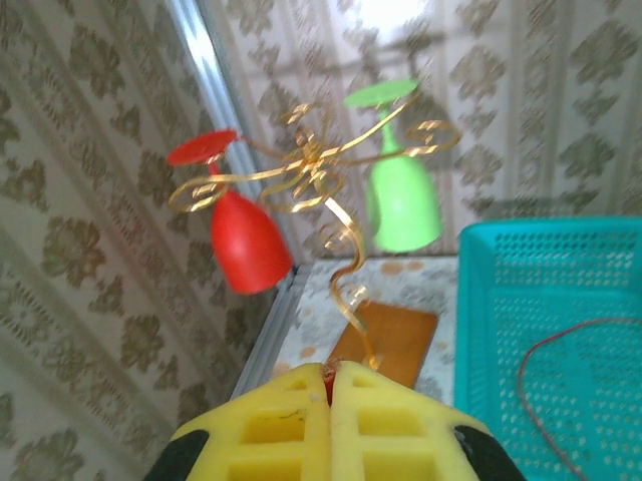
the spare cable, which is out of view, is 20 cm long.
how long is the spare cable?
the spare cable is 20 cm long.
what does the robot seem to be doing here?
handling a hanging cup rack
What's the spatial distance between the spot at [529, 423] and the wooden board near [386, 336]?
Approx. 0.195 meters
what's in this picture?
a yellow gripper is by a gold curly rack with a red and a green plastic cup hanging upside down on it, next to a teal plastic basket and a brown board.
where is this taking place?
a corner with patterned wallpaper
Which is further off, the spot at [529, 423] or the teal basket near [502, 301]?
The teal basket near [502, 301]
